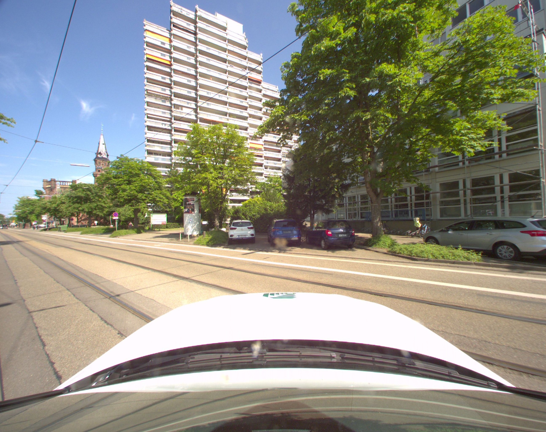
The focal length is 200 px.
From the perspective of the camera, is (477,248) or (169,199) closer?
(477,248)

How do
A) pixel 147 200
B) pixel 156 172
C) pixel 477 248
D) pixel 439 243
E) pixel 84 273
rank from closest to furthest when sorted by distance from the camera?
pixel 84 273
pixel 477 248
pixel 439 243
pixel 147 200
pixel 156 172

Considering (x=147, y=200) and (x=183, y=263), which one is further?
(x=147, y=200)

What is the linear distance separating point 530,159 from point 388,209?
928 cm

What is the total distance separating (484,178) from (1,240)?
43.6 metres

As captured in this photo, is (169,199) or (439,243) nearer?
(439,243)

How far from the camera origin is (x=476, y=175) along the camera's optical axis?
1418 centimetres

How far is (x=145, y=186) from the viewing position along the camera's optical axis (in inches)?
1057

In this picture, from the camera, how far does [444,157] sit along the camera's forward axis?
16.0m

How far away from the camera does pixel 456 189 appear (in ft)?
58.0

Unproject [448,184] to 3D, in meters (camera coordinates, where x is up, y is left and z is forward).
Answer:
(2.47, -14.34, 17.06)

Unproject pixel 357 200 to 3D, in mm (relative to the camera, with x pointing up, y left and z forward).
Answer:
(1747, -10120, 25446)

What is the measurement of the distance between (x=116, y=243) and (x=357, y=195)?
2308 cm

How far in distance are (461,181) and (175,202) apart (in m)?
40.3

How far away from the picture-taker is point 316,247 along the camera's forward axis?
35.8ft

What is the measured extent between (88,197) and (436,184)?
59.1 m

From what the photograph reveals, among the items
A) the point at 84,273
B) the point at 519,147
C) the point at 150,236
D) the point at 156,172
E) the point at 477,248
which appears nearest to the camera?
the point at 84,273

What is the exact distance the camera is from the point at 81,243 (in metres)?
15.8

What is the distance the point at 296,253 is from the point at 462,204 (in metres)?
13.8

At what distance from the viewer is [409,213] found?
18.0 m

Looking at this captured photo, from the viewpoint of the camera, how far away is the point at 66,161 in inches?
955

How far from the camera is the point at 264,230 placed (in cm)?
2032

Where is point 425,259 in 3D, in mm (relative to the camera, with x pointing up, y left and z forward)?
(-1499, -5090, 6985)
